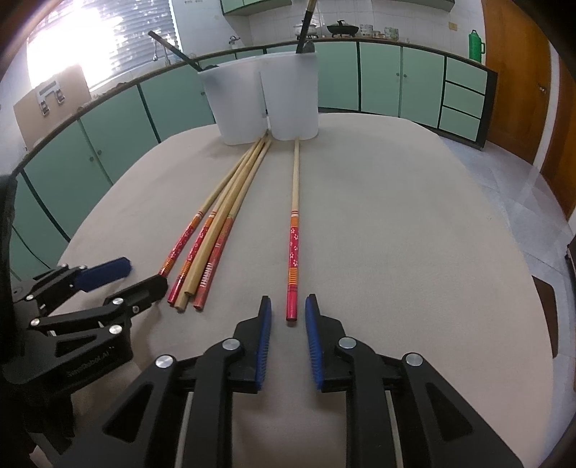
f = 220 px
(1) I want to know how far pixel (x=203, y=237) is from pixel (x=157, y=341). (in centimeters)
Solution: approx. 8.8 centimeters
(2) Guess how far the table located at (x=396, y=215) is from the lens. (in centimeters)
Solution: approx. 15.9 centimeters
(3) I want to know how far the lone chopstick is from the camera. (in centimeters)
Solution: approx. 15.2 centimeters
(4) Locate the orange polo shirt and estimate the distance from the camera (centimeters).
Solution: no orange polo shirt visible
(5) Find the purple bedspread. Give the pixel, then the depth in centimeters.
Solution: can't see any purple bedspread
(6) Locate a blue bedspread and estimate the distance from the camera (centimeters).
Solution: no blue bedspread visible
